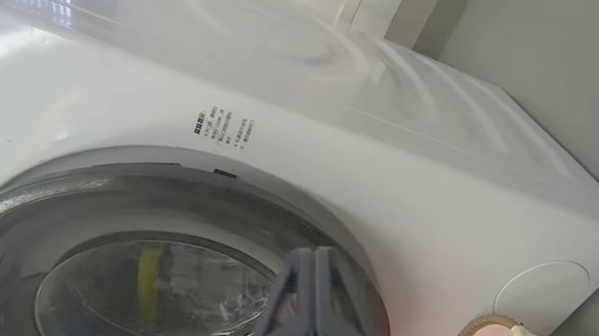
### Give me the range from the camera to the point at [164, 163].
0.369 meters.

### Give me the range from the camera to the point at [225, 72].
0.378 meters.

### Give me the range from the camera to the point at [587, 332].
0.492 meters.

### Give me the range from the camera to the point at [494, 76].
0.791 meters.

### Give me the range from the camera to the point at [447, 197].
0.415 meters.

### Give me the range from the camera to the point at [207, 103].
0.367 meters.

